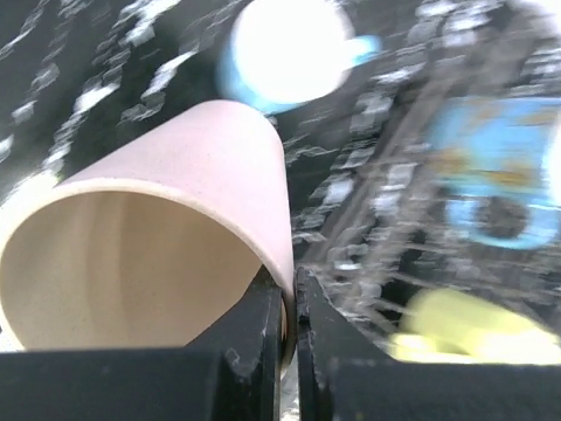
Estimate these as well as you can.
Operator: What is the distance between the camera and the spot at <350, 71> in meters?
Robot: ~0.470m
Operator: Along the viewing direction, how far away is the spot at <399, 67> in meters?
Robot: ~0.490m
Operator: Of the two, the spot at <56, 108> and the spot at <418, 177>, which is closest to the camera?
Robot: the spot at <56, 108>
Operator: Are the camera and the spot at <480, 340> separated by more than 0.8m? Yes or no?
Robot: no
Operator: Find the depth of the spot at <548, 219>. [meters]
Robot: ~0.352m
